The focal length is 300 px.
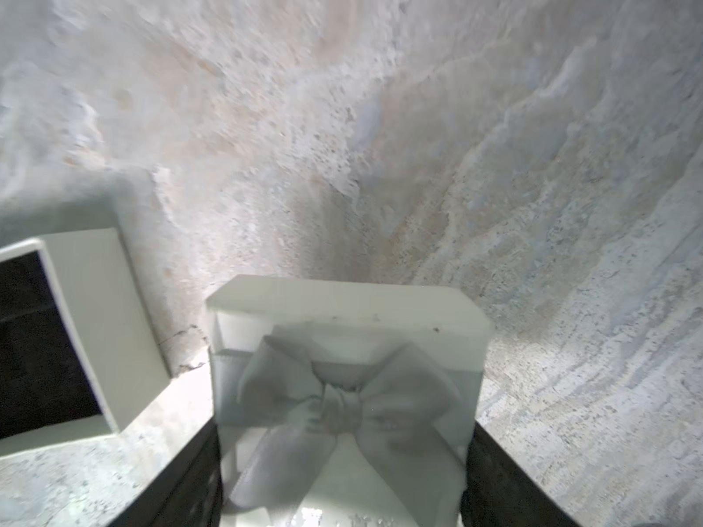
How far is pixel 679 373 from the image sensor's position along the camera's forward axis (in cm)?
14.7

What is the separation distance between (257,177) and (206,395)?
102 millimetres

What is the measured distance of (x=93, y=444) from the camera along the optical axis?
146mm

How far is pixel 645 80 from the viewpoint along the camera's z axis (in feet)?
0.407

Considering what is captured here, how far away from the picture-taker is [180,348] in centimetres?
13.8

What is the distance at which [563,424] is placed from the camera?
149 mm

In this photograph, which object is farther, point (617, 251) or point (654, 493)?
point (654, 493)

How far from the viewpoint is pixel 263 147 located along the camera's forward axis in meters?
0.123

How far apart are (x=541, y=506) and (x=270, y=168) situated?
0.127m

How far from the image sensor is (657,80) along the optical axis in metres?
0.124

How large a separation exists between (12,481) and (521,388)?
0.264m

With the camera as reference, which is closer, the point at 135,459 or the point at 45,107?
the point at 45,107

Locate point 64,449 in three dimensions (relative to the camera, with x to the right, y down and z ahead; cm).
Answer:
(-14.8, 9.0, 14.6)

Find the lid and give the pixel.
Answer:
(346, 319)

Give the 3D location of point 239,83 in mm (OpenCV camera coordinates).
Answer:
(-46, -69, 118)

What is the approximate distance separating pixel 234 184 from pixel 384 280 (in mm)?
76

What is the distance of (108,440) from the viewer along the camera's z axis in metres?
0.146
